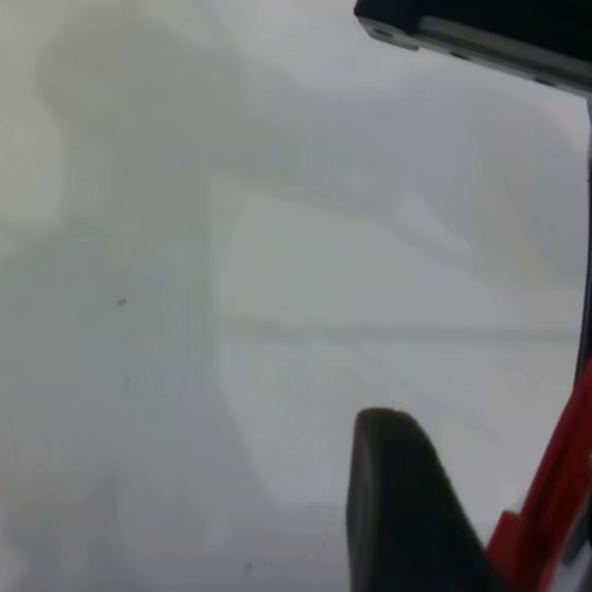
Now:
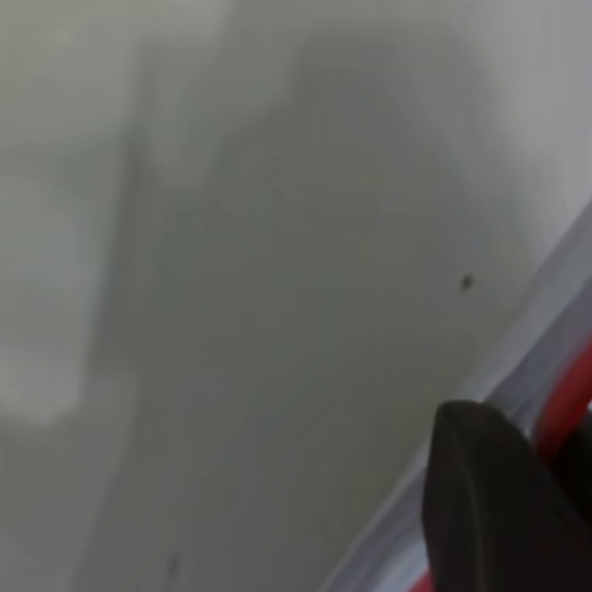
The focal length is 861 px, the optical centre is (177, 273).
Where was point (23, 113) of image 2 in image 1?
out of view
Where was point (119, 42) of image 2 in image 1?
out of view
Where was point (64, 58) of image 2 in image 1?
out of view
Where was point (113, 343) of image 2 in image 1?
out of view
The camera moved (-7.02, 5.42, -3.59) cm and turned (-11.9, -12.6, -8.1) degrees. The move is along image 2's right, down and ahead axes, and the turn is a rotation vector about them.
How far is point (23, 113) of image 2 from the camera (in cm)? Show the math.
In image 1: out of view, so can't triangulate
Depth ~ 26.7 cm
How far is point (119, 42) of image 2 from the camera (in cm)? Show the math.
In image 1: out of view, so can't triangulate
Depth ~ 28.5 cm
